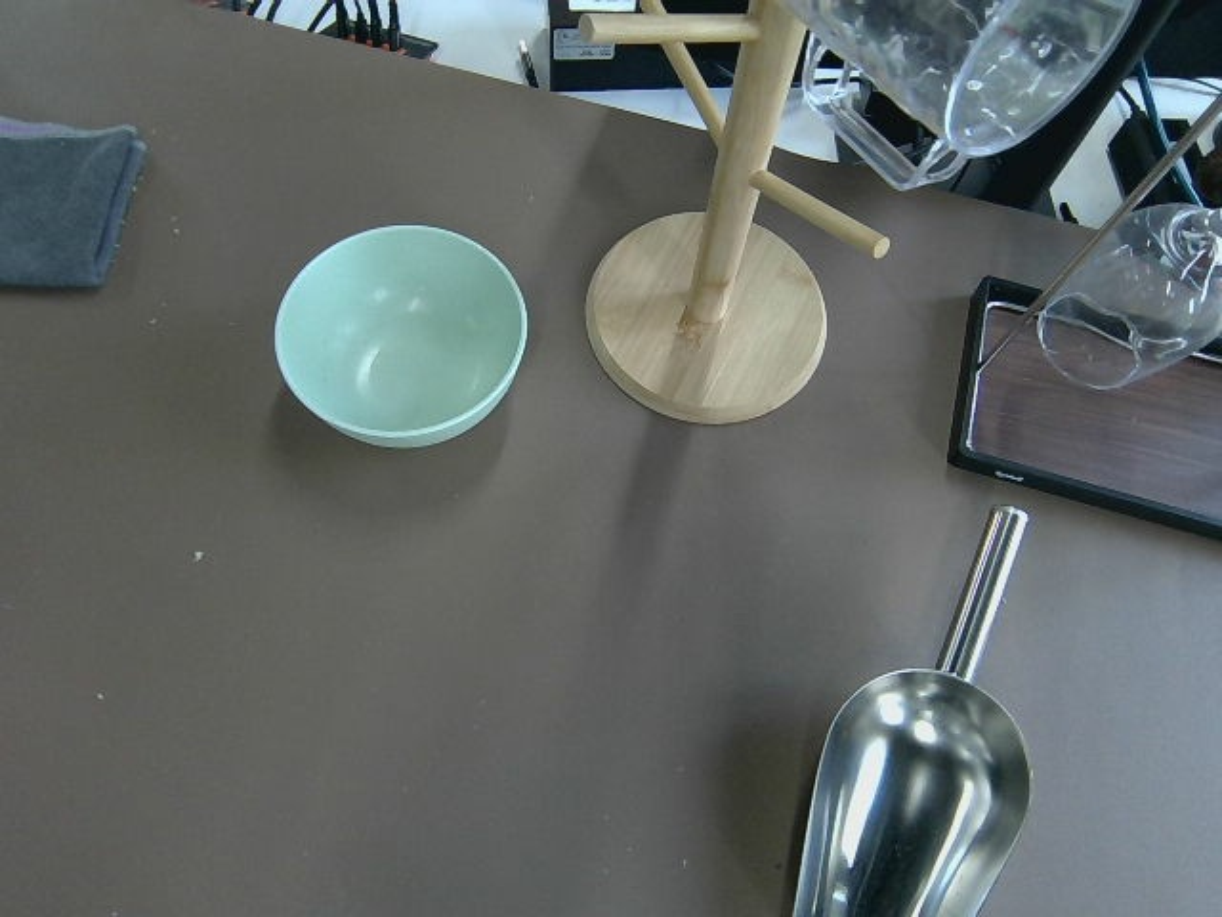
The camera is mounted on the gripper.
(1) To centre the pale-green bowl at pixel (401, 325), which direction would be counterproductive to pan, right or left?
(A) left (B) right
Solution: B
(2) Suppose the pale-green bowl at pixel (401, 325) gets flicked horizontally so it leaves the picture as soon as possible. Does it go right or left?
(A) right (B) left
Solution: B
